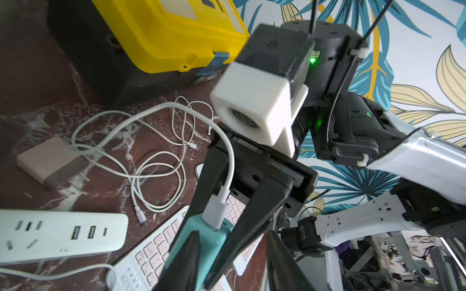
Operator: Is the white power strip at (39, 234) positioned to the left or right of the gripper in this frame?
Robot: left
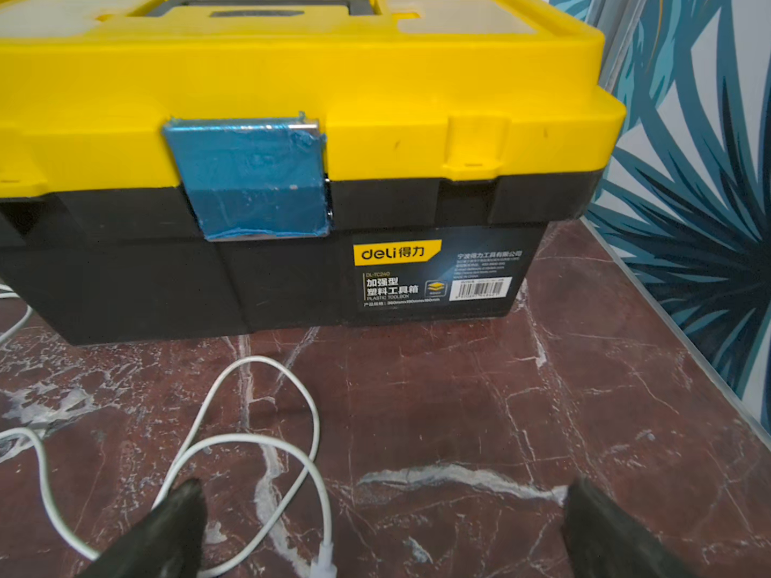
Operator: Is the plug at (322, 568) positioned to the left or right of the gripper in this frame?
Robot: left
